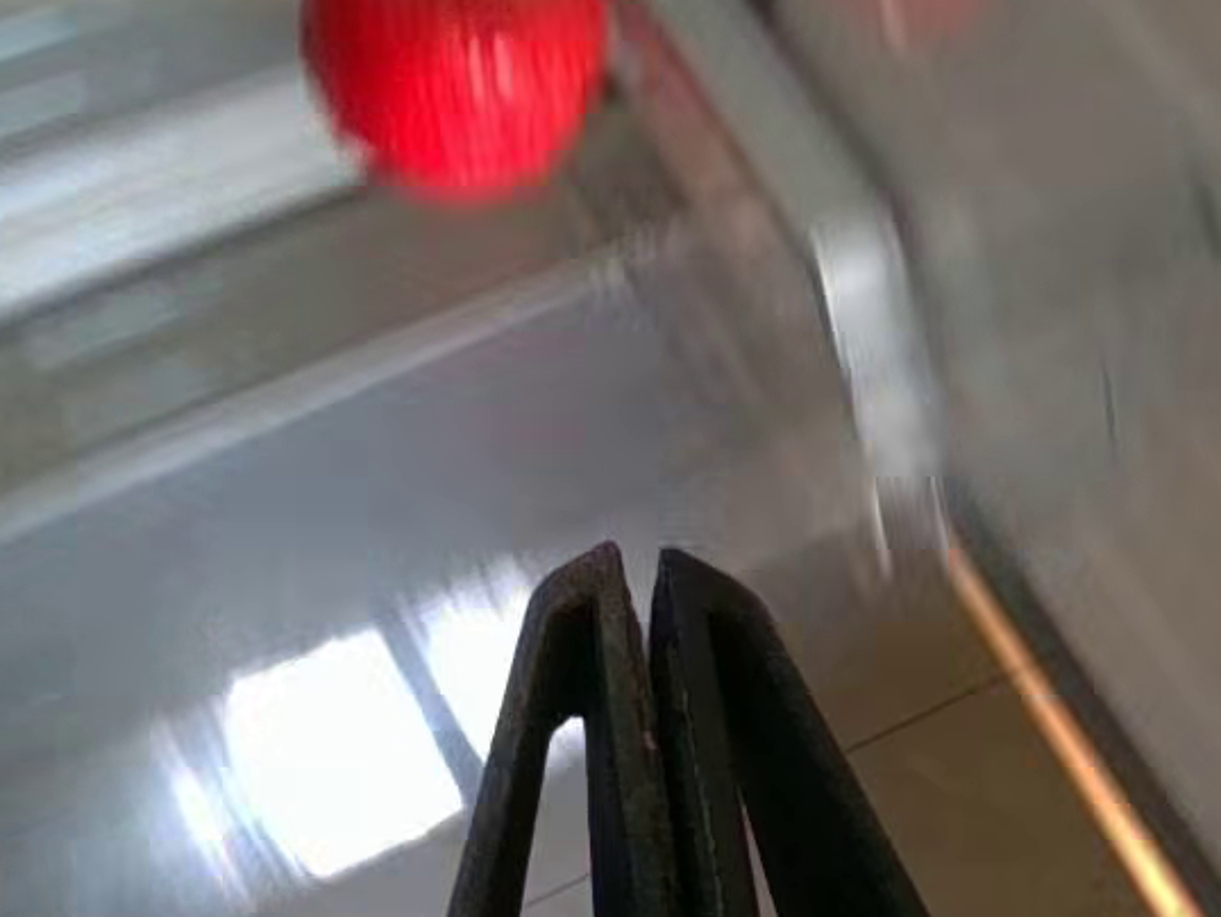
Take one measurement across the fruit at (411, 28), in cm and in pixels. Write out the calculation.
Physical size ≈ 7.7 cm
Edge pixels: (300, 28), (611, 28)
Size in pixels = 611 - 300 = 311 px
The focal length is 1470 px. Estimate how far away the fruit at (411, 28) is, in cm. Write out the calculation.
Distance = focal length * physical size / size in pixels = 1470 * 7.7 / 311 = 36.4 cm
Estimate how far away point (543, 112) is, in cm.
36.0
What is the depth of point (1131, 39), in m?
0.263
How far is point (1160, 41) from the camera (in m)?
0.258
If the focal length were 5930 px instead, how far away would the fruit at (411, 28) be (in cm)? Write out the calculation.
Distance = focal length * physical size / size in pixels = 5930 * 7.7 / 311 = 146.8 cm
